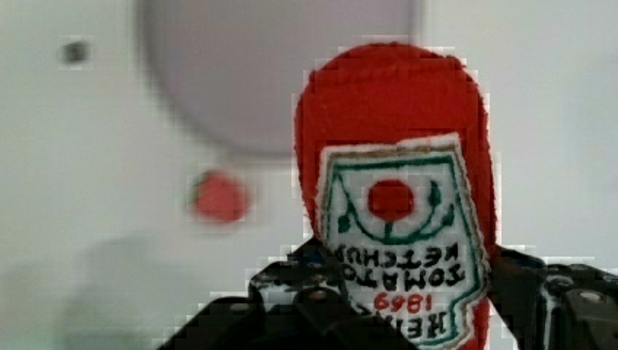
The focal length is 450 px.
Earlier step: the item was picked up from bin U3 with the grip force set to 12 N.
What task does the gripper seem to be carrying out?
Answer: It seems to be holding a toy ketchup bottle upside down, perhaps to move it or pretend to pour.
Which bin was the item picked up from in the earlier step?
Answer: It was picked up from bin U3.
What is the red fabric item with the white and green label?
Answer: It is a soft toy version of a tomato ketchup bottle.
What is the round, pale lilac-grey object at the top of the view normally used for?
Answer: Serving food
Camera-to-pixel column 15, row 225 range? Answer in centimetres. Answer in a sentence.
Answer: It's about 41.8 centimeters away.
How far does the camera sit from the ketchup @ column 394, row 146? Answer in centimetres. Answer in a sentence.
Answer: I'd say 13.7 centimeters.
